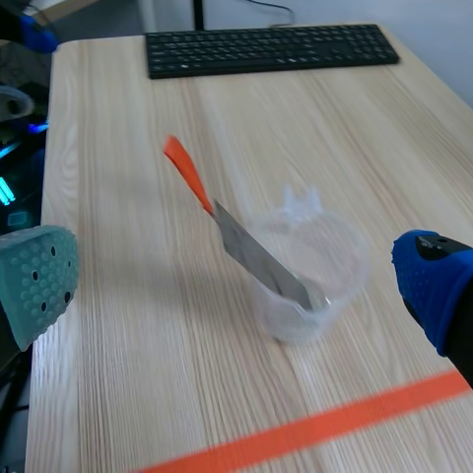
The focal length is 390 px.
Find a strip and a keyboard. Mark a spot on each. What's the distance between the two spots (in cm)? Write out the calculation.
Strip: at (276, 442), depth ≈ 28.3 cm
Keyboard: at (214, 51), depth ≈ 60.3 cm
Difference in the image plane ≈ 45.2 cm
Depth difference = 60.3 - 28.3 = 32.0 cm
Total distance = sqrt(difference in the image plane^2 + depth difference^2) = sqrt(45.2^2 + 32.0^2) = 55.4 cm
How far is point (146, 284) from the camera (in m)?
0.36
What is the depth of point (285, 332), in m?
0.32
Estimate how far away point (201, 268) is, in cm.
37.3
